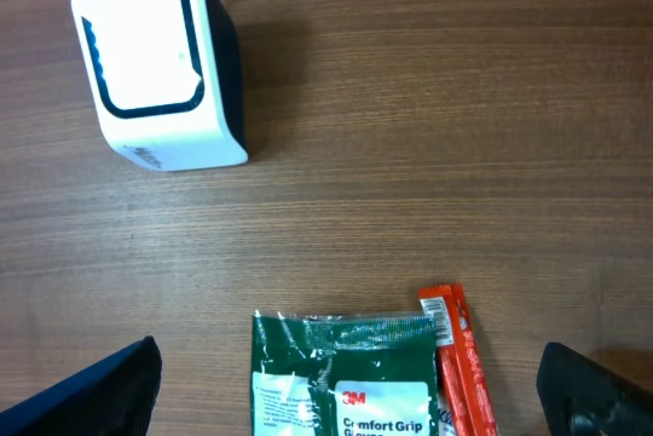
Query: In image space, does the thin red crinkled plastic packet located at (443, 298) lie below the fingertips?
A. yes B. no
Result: B.
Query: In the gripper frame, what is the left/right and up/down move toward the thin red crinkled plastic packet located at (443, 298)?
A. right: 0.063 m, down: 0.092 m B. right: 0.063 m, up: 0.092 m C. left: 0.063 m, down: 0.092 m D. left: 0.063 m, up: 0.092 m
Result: A.
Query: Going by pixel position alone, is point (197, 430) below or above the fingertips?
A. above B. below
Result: B.
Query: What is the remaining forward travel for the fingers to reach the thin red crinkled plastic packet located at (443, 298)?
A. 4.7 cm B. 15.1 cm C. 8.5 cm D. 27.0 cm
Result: B.
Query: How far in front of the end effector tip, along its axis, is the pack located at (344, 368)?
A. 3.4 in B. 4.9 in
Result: B.
